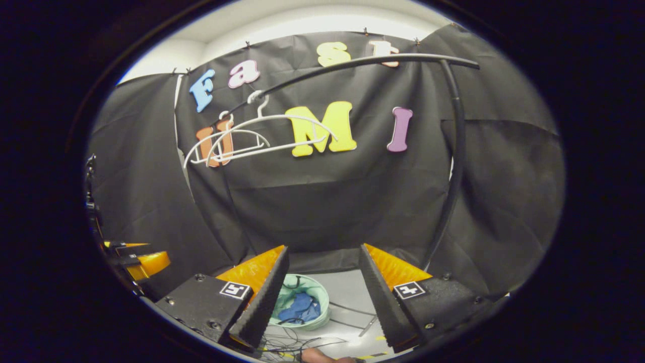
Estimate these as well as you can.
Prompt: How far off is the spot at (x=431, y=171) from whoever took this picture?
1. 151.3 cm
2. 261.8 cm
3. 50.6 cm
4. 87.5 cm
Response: 4. 87.5 cm

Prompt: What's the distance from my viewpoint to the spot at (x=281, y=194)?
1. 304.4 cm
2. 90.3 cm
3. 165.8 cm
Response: 2. 90.3 cm

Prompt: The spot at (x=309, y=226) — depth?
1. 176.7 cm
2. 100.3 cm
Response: 2. 100.3 cm

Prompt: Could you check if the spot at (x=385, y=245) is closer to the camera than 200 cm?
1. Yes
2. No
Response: 1. Yes

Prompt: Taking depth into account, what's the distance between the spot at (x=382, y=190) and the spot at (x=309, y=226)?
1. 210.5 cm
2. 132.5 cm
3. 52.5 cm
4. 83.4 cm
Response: 3. 52.5 cm

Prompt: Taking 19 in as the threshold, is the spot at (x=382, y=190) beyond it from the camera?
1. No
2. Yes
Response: 2. Yes

